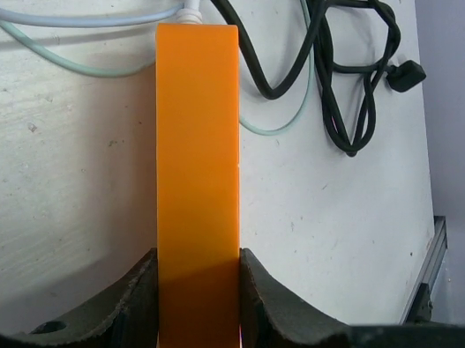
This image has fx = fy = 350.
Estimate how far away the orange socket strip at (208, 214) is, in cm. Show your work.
Physical span ≈ 2.8 cm
Endpoints: (158, 214), (239, 214)
Span in the image = 239 − 158 = 81 px
Distance = focal length × physical span ÷ span in the image = 350 × 2.8 ÷ 81 = 12.1 cm
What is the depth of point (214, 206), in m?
0.123
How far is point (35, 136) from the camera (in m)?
0.126
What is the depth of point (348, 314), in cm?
34.5
